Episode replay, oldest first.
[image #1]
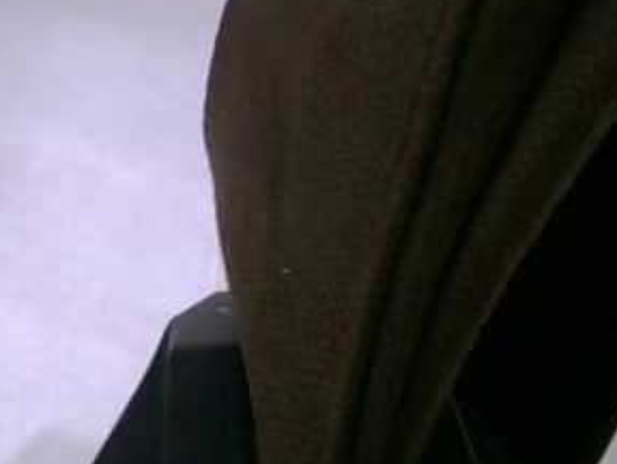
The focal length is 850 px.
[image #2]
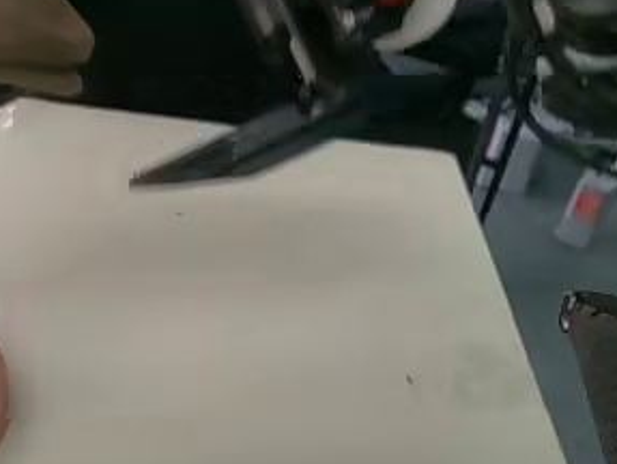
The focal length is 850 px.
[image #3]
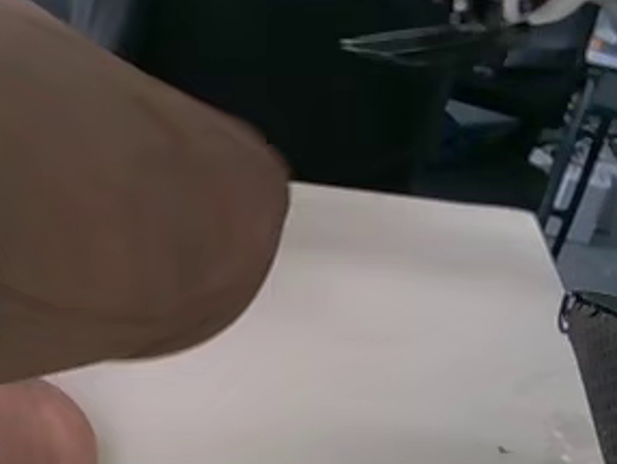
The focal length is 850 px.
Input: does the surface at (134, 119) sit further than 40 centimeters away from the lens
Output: No.
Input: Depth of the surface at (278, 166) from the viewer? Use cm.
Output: 31.3
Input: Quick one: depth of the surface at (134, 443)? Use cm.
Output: 44.6
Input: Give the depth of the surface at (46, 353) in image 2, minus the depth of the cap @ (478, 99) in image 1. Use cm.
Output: 38.9
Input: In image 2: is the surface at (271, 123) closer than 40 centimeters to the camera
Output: Yes.
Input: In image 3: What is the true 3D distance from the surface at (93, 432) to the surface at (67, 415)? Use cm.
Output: 1.7
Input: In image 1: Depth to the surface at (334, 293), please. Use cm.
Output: 6.5
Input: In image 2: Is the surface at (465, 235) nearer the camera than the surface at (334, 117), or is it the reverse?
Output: surface at (334, 117)
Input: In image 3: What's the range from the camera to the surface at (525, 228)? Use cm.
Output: 73.9
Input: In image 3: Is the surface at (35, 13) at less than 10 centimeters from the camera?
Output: No.
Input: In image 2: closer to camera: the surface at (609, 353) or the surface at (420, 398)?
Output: surface at (609, 353)
